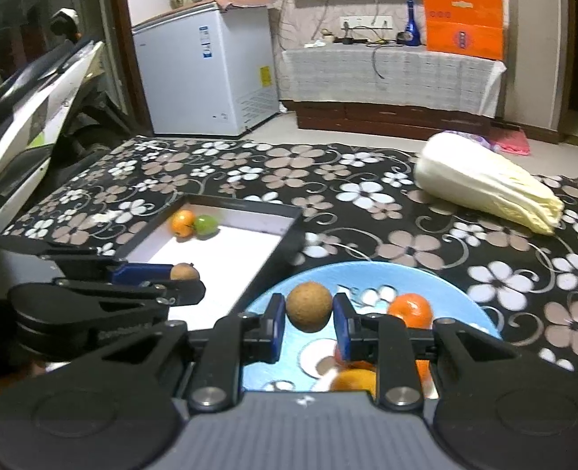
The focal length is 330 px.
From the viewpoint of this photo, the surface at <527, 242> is 319 mm away.
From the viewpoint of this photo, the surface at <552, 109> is 1459 mm away.
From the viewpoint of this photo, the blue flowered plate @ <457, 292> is 242 mm away.
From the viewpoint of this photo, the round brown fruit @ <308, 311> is 137 mm away.
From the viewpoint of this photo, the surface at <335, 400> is 57 mm away.
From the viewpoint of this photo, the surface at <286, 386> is 232 mm away.
